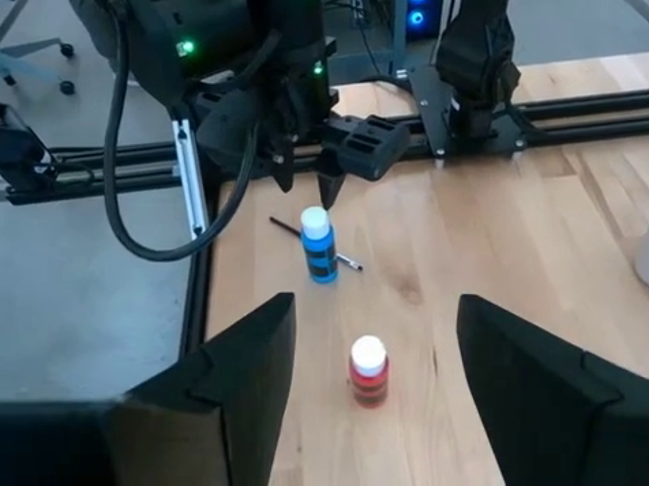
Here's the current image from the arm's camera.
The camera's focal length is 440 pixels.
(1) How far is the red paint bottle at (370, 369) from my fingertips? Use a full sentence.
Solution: The Euclidean distance from the gripper fingertips to the red paint bottle at (370, 369) is 252mm.
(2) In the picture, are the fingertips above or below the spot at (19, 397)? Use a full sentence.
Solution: In the picture, the fingertips are above the spot at (19, 397).
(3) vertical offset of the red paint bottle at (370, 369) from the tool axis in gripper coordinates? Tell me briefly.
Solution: It's 163mm down.
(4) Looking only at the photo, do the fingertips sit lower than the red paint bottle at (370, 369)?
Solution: No.
